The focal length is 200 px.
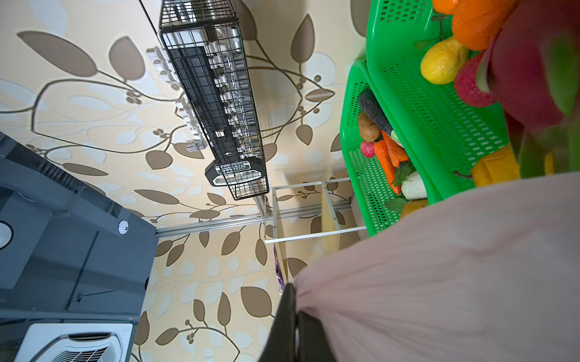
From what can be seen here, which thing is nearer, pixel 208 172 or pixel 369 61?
pixel 369 61

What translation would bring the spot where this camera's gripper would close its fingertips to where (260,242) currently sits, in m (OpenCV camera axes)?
(-0.172, 0.237, 0.852)

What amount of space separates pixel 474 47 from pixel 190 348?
107.2 centimetres

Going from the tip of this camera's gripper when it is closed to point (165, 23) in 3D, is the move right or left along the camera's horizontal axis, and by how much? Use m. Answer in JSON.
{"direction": "left", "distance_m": 0.145}

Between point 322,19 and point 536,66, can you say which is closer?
point 536,66

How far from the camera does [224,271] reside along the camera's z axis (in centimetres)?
88.1

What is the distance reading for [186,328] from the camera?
77.7cm

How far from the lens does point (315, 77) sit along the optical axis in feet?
1.564

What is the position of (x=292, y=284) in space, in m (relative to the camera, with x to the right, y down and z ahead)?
(-0.002, 0.044, 0.088)

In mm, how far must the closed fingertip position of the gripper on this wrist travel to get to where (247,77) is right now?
273

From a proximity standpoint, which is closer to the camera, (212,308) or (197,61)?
(197,61)

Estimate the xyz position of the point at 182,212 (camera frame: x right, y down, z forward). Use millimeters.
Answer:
(-500, 147, 880)

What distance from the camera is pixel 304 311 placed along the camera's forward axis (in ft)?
0.254

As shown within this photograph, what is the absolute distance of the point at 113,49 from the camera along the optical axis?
37.4cm

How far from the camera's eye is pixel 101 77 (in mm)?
410

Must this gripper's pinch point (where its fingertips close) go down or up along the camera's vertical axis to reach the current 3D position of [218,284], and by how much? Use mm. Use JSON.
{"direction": "down", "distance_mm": 378}

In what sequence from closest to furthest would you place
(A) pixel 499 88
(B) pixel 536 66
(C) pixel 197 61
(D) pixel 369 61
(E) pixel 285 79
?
1. (B) pixel 536 66
2. (A) pixel 499 88
3. (C) pixel 197 61
4. (D) pixel 369 61
5. (E) pixel 285 79

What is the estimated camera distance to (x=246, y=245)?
94.1 centimetres

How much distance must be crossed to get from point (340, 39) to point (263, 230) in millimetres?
794

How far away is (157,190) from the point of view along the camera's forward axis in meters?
0.732

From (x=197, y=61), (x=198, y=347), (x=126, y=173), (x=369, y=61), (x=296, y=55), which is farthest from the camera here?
(x=198, y=347)

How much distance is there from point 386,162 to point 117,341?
271.5 centimetres

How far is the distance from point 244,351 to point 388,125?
855 millimetres

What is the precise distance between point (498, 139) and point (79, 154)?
895 millimetres

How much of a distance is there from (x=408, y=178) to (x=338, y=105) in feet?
0.882

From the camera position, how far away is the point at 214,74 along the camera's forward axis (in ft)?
0.897

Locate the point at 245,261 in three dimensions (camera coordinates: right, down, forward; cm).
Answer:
(-23.0, 35.6, 90.2)
